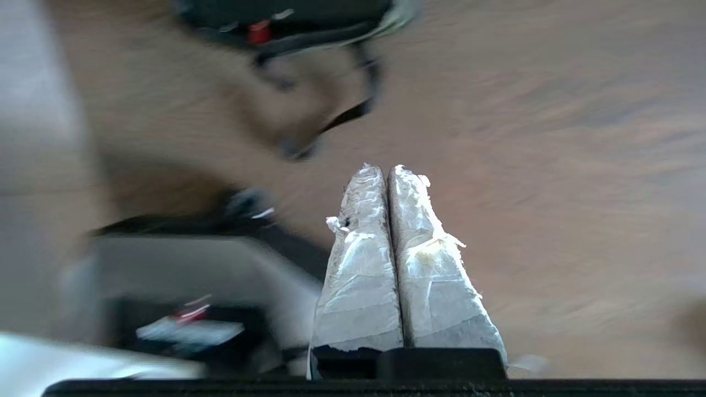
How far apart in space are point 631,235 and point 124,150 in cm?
94.0

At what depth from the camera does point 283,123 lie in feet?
2.064

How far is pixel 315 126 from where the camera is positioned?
62.0cm

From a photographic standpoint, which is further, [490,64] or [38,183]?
[38,183]

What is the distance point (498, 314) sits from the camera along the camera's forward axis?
682mm

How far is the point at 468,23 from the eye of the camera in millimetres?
532

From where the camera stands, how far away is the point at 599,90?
528mm

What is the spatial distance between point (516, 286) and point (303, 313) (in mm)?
419

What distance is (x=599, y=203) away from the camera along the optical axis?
579 millimetres

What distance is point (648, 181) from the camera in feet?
1.823

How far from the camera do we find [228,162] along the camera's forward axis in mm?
672

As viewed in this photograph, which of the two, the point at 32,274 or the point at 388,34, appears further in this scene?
the point at 32,274

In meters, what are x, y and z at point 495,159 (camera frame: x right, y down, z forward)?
(0.232, -0.071, 0.584)

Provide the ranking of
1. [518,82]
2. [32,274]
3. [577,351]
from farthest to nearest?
[32,274] → [577,351] → [518,82]

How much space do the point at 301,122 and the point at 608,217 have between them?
0.539 m

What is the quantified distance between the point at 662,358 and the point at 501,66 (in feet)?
2.005

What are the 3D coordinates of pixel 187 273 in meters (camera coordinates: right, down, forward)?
(-0.214, 0.092, 0.454)

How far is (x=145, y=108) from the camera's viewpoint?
671 mm

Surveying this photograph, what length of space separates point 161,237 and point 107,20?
46.2 cm

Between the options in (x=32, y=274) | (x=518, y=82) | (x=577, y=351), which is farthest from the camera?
(x=32, y=274)

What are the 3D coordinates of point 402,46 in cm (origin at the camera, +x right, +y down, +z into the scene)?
(7.5, -24.6, 55.9)

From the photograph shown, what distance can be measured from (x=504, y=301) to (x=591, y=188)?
0.251 meters

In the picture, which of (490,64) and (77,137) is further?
(77,137)
